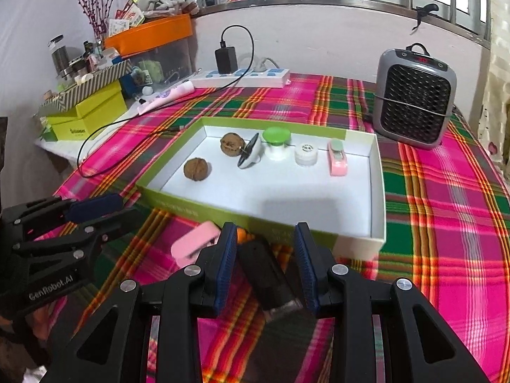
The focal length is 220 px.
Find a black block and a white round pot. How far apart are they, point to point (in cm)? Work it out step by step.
Black block: at (268, 276), depth ≈ 14.3 cm
White round pot: at (306, 154), depth ≈ 24.1 cm
Offset in the image plane ≈ 10.4 cm
Depth offset = 24.1 - 14.3 = 9.8 cm
Total distance = √(offset in the image plane² + depth offset²) = √(10.4² + 9.8²) = 14.3 cm
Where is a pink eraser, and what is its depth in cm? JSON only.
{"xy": [194, 243], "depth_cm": 16.7}
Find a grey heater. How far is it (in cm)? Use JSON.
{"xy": [415, 103], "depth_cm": 22.3}
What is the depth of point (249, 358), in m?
0.112
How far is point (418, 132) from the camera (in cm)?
24.0
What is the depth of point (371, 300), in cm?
6.3
